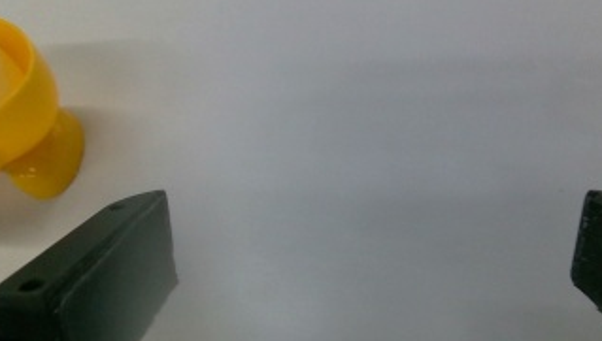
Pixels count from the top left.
The point at column 0, row 59 sits 181 mm from the camera.
The point at column 276, row 76 has a depth from the camera of 202 mm.
Measured from the camera, the closer of the point at column 523, row 236 and the point at column 212, row 40 is the point at column 523, row 236.
Along the camera's viewing axis, the point at column 40, row 191 is 198 mm out.
In this photo, of the point at column 410, row 57 and the point at column 295, row 259, the more distant one is the point at column 410, row 57.
